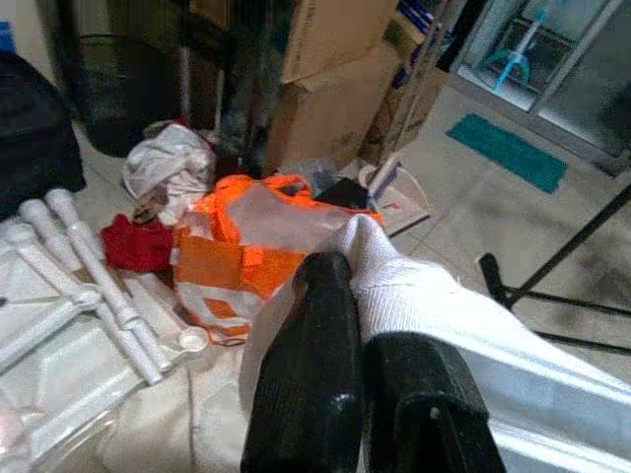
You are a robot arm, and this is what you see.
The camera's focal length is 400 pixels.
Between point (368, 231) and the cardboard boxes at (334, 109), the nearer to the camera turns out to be point (368, 231).
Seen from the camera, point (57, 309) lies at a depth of 77 centimetres.
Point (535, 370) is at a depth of 8 centimetres.
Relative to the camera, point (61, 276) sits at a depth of 82 centimetres.
